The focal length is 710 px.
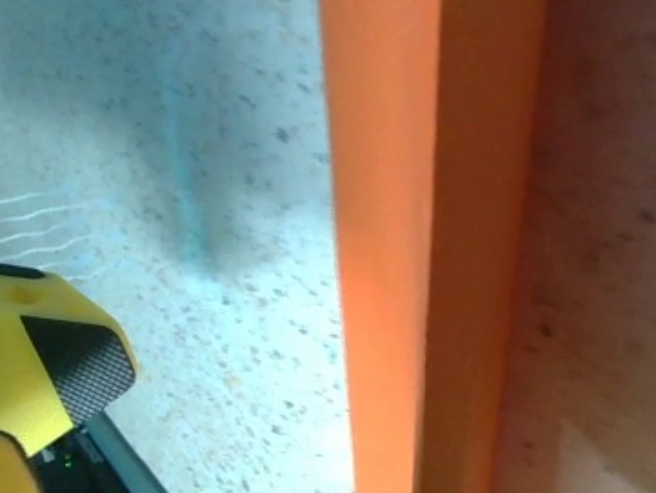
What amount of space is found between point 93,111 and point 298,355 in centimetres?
14.3

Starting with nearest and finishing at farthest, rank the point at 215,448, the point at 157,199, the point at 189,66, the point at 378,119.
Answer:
the point at 378,119 → the point at 189,66 → the point at 157,199 → the point at 215,448

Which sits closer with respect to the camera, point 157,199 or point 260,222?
point 260,222

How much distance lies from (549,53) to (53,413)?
14.0 cm

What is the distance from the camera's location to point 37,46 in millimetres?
319

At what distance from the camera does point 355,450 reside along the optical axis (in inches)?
6.46

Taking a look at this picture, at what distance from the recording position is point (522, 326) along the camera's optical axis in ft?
0.35

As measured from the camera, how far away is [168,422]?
0.31 meters

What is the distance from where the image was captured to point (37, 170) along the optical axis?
39.2 centimetres

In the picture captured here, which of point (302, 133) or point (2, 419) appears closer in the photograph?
point (302, 133)

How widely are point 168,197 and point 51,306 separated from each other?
0.07 m

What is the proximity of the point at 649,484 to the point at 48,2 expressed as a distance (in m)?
0.27

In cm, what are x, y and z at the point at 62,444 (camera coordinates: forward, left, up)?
(50.5, 17.9, -13.6)

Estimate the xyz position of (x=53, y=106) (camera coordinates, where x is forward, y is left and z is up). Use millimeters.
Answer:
(325, 115, 59)

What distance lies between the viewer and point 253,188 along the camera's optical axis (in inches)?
6.90

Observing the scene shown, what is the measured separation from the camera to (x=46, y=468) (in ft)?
1.59

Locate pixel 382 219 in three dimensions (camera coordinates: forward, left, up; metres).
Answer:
(0.123, -0.010, 0.005)

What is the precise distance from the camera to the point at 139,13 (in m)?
0.21

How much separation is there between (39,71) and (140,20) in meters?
0.14

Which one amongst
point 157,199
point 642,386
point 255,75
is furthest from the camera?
point 157,199

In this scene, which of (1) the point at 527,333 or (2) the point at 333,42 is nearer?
(1) the point at 527,333

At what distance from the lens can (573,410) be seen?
10.1 centimetres
